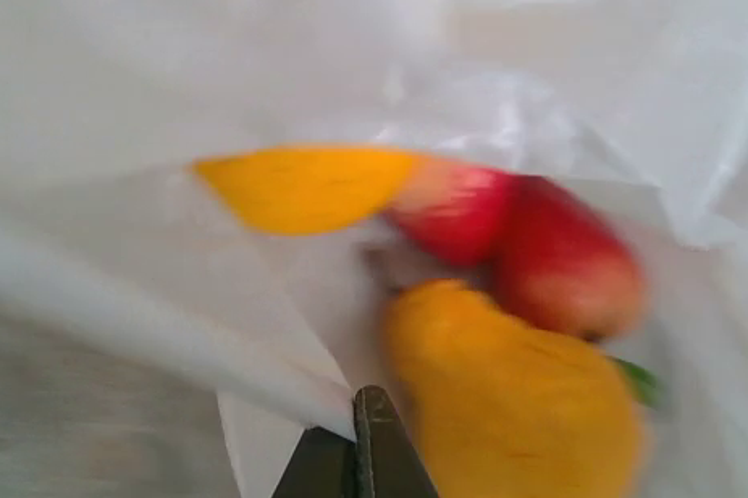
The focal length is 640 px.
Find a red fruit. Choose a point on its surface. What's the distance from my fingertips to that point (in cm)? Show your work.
Where the fingertips would meet: at (354, 421), depth ≈ 9.6 cm
Red fruit: at (567, 277), depth ≈ 22.8 cm
Forward = object depth − fingertip depth = 22.8 − 9.6 = 13.2 cm
Right of the fingertips ≈ 7.9 cm
Down from the fingertips ≈ -0.6 cm
Distance = √(forward² + right² + down²) = √(13.2² + 7.9² + (-0.6)²) = 15.4 cm
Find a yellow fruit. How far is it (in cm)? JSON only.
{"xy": [288, 191], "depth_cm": 18.1}
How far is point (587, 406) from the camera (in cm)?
19.0
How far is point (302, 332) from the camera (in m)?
0.197
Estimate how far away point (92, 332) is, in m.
0.159
